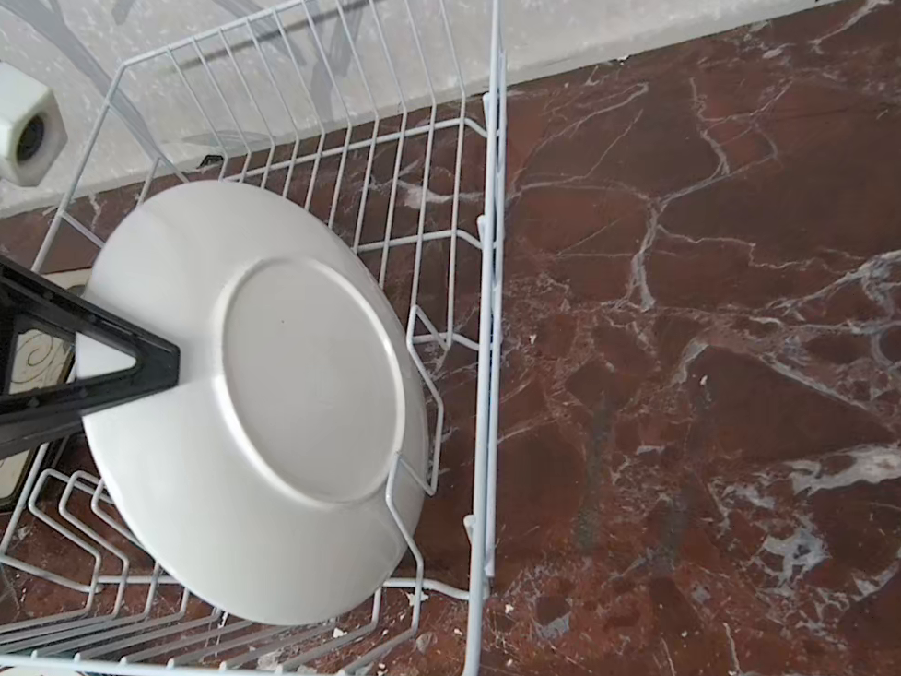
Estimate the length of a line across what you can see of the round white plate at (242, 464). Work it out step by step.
Physical size ≈ 19.0 cm
Edges: (255, 187), (255, 620)
Apparent size = 620 − 187 = 433 px
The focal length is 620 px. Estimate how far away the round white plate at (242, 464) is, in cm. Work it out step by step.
Distance from the camera = focal length × physical size / apparent size = 620 × 19.0 / 433 = 27.2 cm
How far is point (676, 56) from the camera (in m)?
0.470
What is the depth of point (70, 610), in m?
0.433
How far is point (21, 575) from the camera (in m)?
0.464
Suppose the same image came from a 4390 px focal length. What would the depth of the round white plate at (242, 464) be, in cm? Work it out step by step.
Distance from the camera = focal length × physical size / apparent size = 4390 × 19.0 / 433 = 192.6 cm
